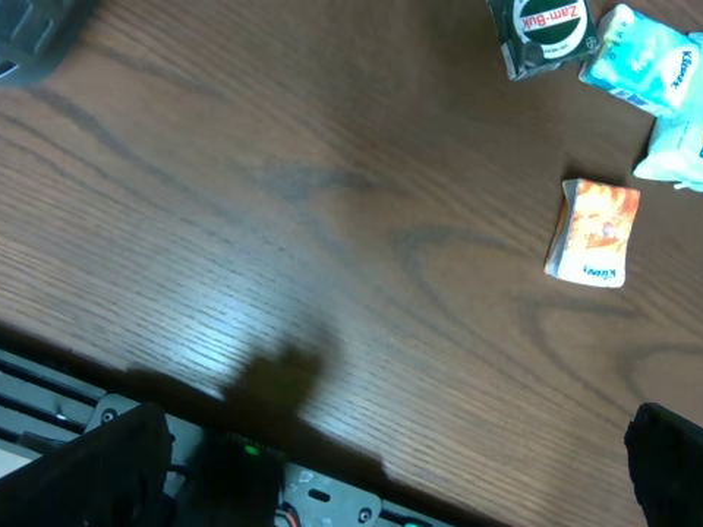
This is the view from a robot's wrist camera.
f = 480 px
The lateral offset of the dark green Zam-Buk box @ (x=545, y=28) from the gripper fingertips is 10.5 centimetres right.
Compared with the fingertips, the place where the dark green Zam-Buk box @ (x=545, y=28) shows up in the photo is higher.
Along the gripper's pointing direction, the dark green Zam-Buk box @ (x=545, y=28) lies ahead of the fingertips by 29.6 centimetres.
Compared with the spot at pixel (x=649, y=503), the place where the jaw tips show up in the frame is higher.
